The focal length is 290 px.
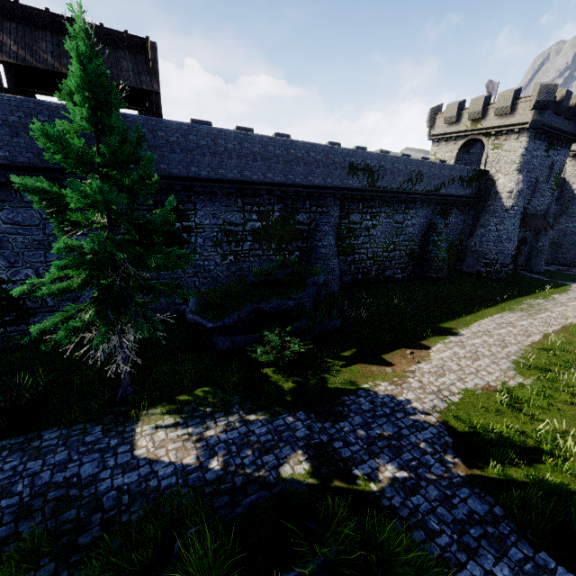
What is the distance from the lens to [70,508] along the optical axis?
682 centimetres

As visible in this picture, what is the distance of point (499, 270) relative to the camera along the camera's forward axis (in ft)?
95.6

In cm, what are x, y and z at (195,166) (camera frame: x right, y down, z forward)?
(-491, -649, 1533)

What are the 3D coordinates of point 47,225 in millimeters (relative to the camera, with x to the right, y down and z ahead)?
(-11207, -2912, 13406)

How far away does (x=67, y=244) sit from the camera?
22.3ft

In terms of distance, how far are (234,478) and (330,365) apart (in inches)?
255

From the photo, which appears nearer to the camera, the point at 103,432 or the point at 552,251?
the point at 103,432

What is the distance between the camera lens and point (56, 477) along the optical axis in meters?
7.38

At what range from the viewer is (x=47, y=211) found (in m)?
8.12

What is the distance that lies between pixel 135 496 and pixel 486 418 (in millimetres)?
11353

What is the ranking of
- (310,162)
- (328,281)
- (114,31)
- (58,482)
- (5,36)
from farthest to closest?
(328,281)
(310,162)
(114,31)
(5,36)
(58,482)

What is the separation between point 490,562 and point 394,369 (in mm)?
7285

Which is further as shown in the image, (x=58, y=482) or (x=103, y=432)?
(x=103, y=432)

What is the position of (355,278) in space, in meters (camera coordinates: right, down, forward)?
(5.84, -0.81, 24.75)

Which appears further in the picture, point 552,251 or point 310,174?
point 552,251

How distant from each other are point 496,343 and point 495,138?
77.3ft

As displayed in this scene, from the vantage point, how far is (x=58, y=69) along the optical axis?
11750 millimetres

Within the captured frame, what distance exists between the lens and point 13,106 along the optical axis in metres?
11.4

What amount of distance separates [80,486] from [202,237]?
501 inches

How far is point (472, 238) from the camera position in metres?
30.7

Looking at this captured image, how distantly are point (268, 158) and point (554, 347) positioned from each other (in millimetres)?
18788

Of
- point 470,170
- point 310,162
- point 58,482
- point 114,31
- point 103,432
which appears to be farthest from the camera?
point 470,170

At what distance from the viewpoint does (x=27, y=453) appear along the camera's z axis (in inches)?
312
